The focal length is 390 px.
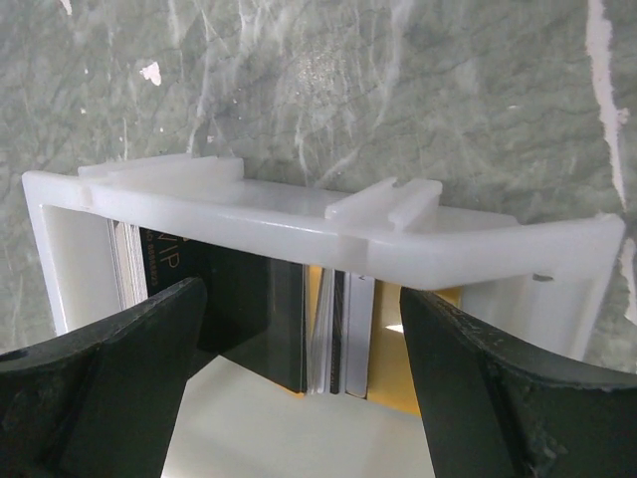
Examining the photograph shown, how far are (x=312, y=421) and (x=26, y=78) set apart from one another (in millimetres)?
268

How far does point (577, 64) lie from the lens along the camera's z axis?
0.389 ft

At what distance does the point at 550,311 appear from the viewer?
105 mm

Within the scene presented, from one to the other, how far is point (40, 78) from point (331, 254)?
0.830ft

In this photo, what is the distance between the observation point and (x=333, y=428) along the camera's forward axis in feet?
0.575

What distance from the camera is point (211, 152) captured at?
19.3 centimetres

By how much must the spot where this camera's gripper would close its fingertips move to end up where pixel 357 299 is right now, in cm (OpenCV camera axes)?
(1.6, 0.6, 1.6)

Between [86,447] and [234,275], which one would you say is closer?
[86,447]

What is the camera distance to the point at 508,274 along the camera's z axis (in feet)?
0.290

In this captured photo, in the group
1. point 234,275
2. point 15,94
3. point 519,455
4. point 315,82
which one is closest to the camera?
point 519,455

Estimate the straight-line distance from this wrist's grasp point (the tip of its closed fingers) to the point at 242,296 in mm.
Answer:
49

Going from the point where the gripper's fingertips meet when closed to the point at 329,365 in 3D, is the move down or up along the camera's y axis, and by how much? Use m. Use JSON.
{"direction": "down", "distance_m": 0.040}

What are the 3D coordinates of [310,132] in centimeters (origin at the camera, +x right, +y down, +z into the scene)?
(-0.3, -4.6, 16.6)

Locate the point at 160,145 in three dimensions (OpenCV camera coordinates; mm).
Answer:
(-84, -51, 208)

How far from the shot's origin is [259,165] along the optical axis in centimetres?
18.3

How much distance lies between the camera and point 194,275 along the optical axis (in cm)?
17.8

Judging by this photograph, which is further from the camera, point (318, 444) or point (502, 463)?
point (318, 444)

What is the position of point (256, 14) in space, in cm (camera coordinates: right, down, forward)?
(-2.6, -9.5, 16.2)

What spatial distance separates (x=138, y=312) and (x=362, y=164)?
10.0cm

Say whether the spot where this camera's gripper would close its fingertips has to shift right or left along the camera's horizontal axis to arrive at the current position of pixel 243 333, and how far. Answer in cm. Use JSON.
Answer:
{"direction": "left", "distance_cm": 3.7}

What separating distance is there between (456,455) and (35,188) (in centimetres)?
15.0

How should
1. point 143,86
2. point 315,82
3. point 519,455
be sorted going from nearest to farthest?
point 519,455 < point 315,82 < point 143,86

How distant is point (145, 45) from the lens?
0.193 meters

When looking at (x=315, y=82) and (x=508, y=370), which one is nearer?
(x=508, y=370)

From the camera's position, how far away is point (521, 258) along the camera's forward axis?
8.9 cm

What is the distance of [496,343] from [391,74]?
10.3 cm

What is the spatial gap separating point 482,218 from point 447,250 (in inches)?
2.65
